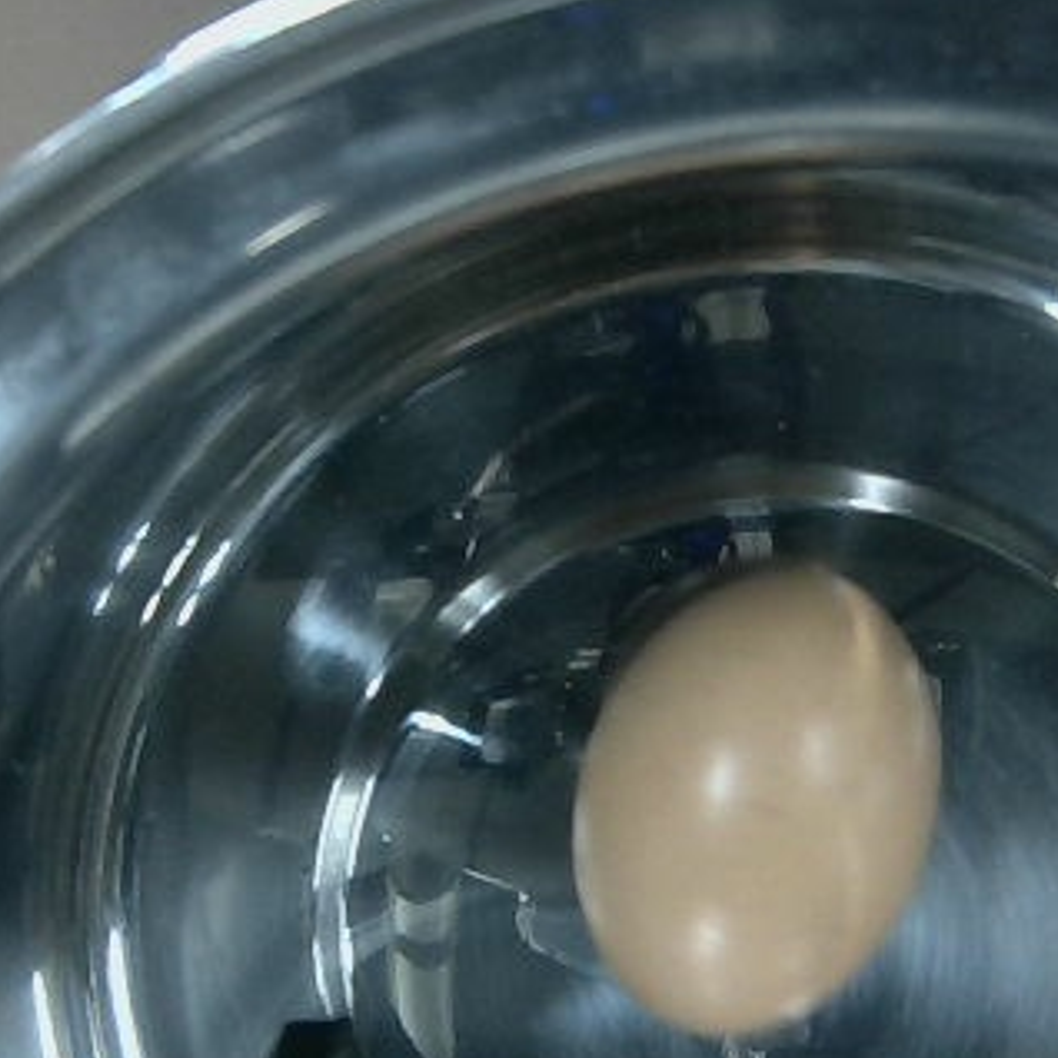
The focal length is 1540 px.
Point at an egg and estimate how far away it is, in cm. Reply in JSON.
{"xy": [763, 760], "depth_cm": 19.5}
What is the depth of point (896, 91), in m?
0.14
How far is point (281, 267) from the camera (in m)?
0.14
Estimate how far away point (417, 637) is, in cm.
21.6
